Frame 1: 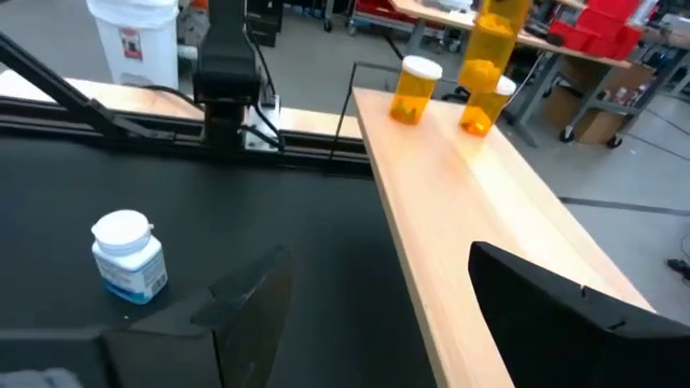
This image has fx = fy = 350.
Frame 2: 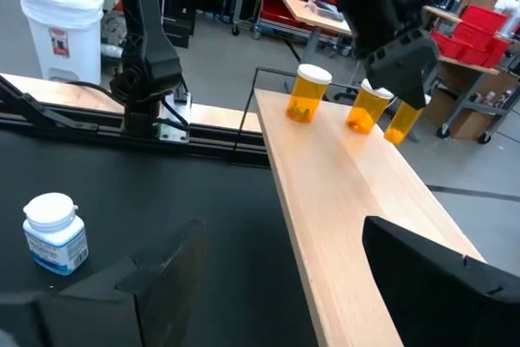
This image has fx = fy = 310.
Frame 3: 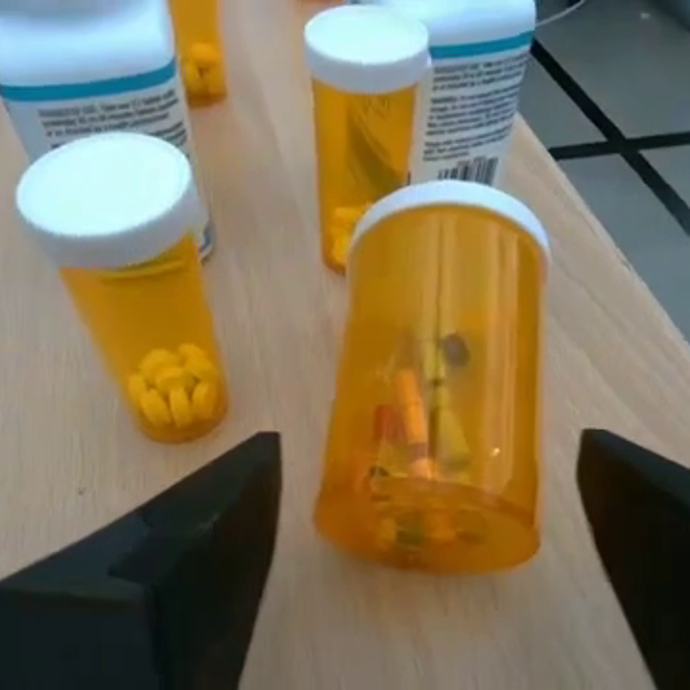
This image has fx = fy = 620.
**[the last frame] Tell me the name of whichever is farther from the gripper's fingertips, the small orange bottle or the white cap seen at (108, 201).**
The white cap

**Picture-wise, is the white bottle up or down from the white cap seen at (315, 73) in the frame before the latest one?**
Down

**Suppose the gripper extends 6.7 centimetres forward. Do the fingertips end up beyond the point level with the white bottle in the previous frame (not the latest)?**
No

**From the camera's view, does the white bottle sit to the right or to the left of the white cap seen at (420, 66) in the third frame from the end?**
Left

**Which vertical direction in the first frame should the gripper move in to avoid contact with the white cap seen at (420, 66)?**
Down

